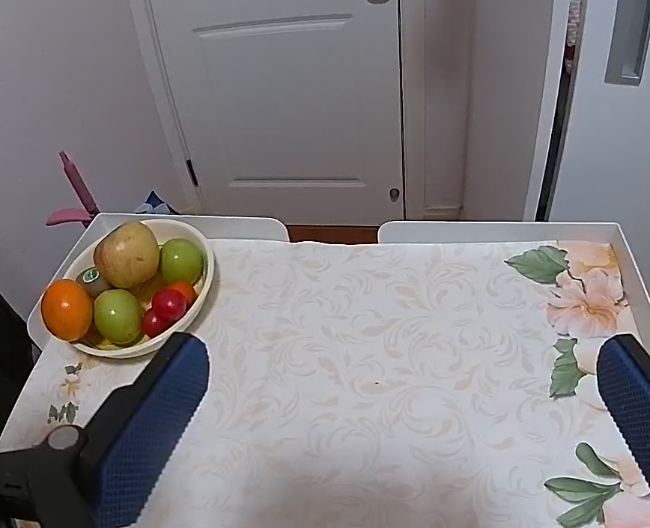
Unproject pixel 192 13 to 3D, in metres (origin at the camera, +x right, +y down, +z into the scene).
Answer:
(-0.416, -0.713, 1.170)

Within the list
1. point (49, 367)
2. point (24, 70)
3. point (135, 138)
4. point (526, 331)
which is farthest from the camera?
point (135, 138)

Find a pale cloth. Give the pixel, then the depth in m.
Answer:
[370, 371], 0.405 m

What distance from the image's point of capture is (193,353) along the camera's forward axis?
0.112m

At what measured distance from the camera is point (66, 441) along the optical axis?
7.4 cm

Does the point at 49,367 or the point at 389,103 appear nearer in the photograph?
the point at 49,367

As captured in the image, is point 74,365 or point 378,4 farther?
point 378,4

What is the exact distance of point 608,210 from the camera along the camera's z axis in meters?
0.510

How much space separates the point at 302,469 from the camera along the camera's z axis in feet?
1.137

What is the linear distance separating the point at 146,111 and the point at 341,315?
47.60 inches

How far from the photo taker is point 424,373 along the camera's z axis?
39.4 centimetres

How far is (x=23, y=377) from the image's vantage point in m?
0.706

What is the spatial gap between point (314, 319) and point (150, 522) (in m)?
0.253

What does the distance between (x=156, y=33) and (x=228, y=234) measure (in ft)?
3.409

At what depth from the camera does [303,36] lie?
46.29 inches

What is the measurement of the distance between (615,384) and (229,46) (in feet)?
4.488

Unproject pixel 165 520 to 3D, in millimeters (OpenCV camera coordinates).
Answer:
(-139, 213, 322)

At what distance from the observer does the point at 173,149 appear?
5.000 feet
